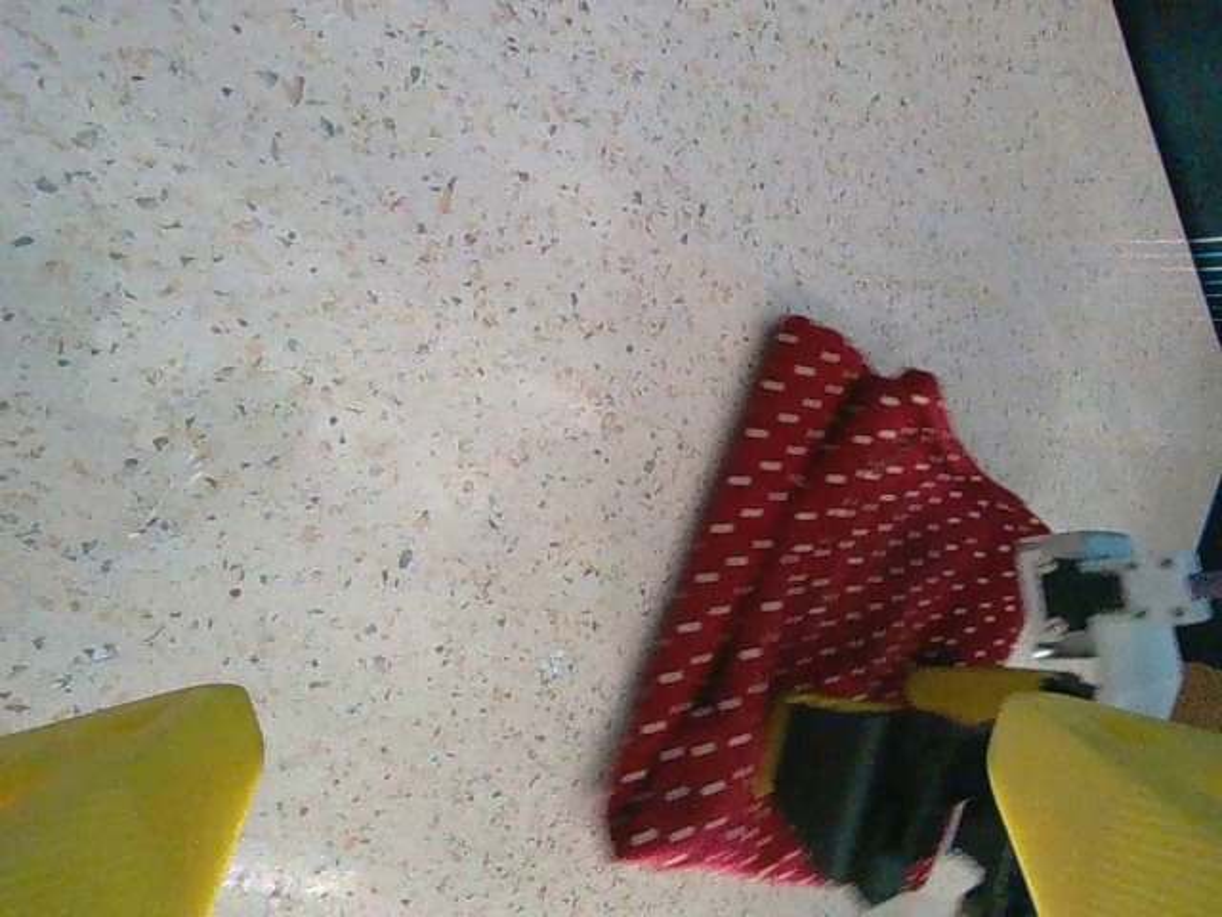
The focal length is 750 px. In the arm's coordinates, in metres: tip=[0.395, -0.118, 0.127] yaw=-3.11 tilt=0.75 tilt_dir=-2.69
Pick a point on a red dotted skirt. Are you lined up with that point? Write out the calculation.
Red dotted skirt: pixel (841, 554)
Going straight down, the gripper lands at: (318, 531)
Gap right in the image ≈ 0.196 m
Gap up in the image ≈ -0.044 m
Image right, in the arm's axes = (cos(yaw), sin(yaw)) = (cos(-3.11), sin(-3.11)) = (-1.000, -0.032)
Image up, in the arm's axes = (-sin(yaw), cos(yaw)) = (0.032, -1.000)
Move = gap right * image right + gap up * image up = 0.196 * (-1.000, -0.032) + (-0.044) * (0.032, -1.000) = (-0.197, 0.038) m
Goal = tip + move = (0.395, -0.118) + (-0.197, 0.038) = (0.198, -0.080) m
Length of the move = sqrt((-0.197)^2 + 0.038^2) = 0.201 m
Lined up (within 0.02 m)? 0.201 >= 0.02, so no
